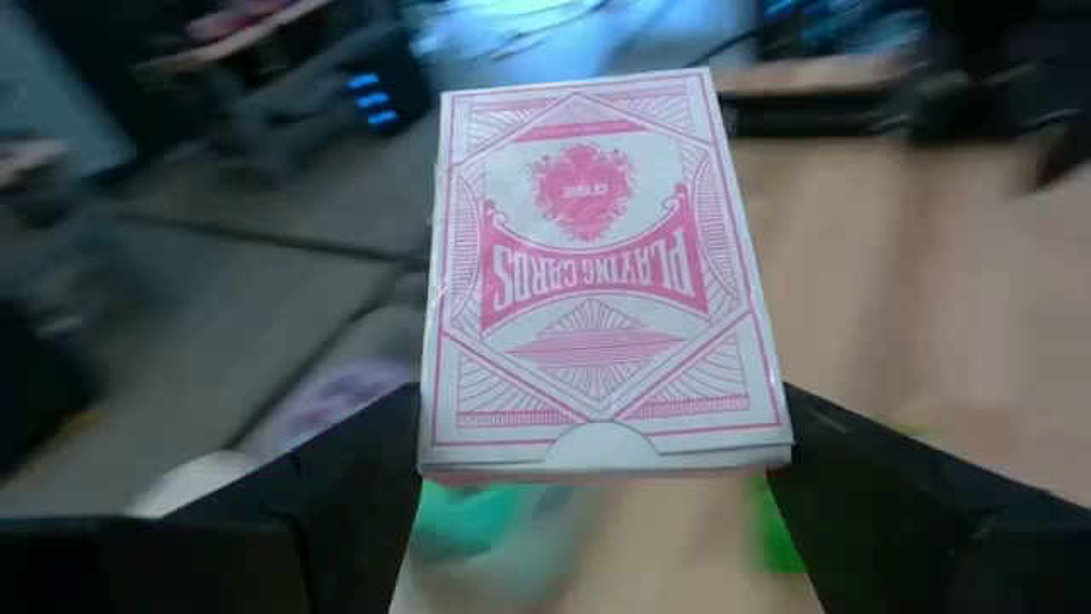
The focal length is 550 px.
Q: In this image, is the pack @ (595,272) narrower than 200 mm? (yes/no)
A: Yes.
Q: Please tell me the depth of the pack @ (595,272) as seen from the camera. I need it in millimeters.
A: The camera is 109 mm from the pack @ (595,272).
